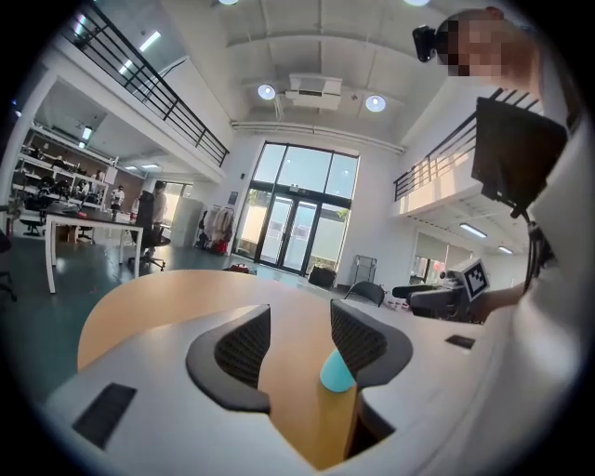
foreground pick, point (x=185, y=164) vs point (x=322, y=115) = Point (x=185, y=164)
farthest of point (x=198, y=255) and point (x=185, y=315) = Point (x=198, y=255)
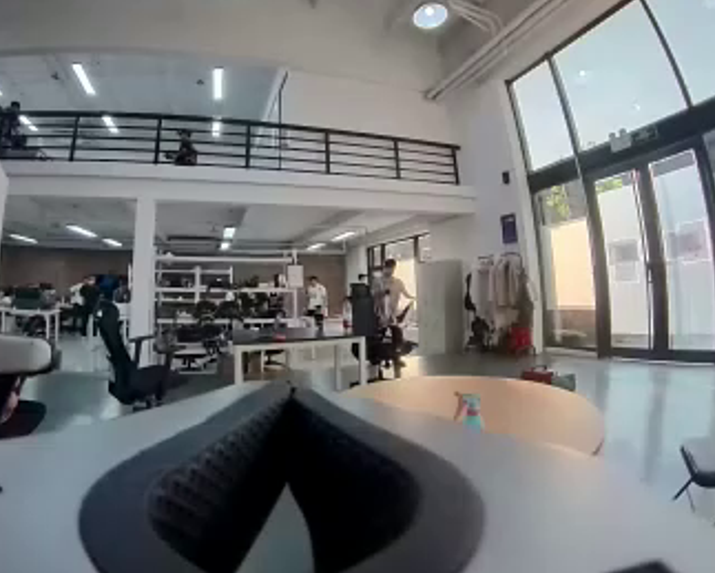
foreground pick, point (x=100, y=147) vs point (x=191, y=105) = Point (x=100, y=147)
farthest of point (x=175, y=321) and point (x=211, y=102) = Point (x=211, y=102)
